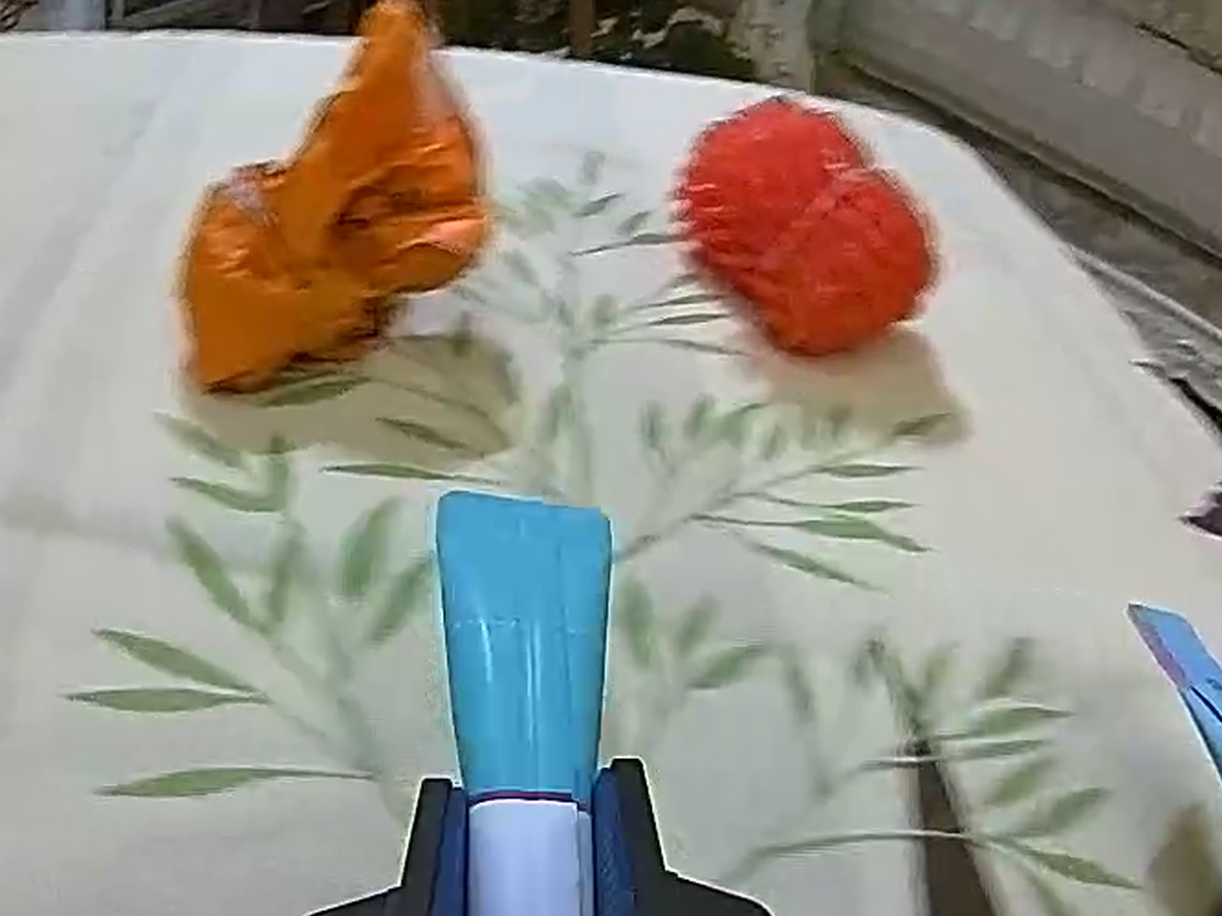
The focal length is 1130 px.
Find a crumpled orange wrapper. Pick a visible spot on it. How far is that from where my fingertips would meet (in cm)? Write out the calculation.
Where the fingertips would meet: pixel (526, 828), depth ≈ 13.1 cm
Crumpled orange wrapper: pixel (332, 240), depth ≈ 23.5 cm
Forward = object depth - fingertip depth = 23.5 - 13.1 = 10.4 cm
Right of the fingertips ≈ -4.2 cm
Down from the fingertips ≈ -9.8 cm
Straight-line distance = √(forward² + right² + down²) = √(10.4² + (-4.2)² + (-9.8)²) = 14.9 cm
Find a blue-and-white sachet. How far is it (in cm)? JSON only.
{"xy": [524, 662], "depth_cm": 13.1}
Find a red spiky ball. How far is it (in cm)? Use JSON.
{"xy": [808, 231], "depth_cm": 26.5}
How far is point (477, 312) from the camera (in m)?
0.273
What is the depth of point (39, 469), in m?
0.208
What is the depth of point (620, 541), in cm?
21.9
